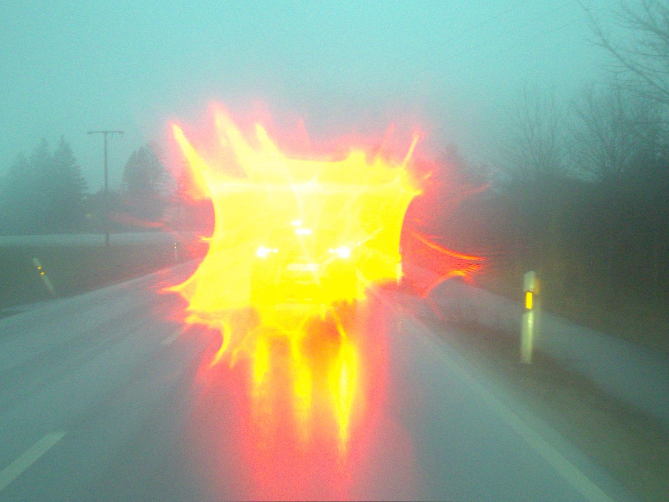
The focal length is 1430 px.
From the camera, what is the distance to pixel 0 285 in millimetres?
34131

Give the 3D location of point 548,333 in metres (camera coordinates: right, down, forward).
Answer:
(2.44, 0.93, 16.36)

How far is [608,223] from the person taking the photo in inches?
1510

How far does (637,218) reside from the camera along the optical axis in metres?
38.3

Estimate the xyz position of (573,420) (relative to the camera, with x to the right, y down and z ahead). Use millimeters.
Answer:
(2039, 1436, 12241)

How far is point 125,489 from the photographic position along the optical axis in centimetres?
830

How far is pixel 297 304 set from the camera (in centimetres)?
2262

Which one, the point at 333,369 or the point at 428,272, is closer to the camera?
the point at 333,369

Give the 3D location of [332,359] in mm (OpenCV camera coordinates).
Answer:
(-38, 1703, 22557)

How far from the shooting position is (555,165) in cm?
5914

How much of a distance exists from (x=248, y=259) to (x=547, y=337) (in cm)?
729

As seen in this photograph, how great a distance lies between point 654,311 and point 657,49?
6.40 metres

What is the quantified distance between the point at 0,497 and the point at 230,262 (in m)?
14.6

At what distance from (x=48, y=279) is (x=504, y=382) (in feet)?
72.1

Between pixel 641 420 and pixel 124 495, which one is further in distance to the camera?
pixel 641 420

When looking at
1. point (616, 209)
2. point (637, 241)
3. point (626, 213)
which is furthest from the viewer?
point (616, 209)

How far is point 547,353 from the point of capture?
16401 millimetres

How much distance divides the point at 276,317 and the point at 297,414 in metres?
1.55

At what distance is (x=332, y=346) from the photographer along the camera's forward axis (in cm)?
2263

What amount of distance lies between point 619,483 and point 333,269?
13.4 m

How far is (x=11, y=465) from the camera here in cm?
889

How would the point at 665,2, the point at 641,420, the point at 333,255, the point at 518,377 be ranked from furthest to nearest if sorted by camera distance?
1. the point at 665,2
2. the point at 333,255
3. the point at 518,377
4. the point at 641,420
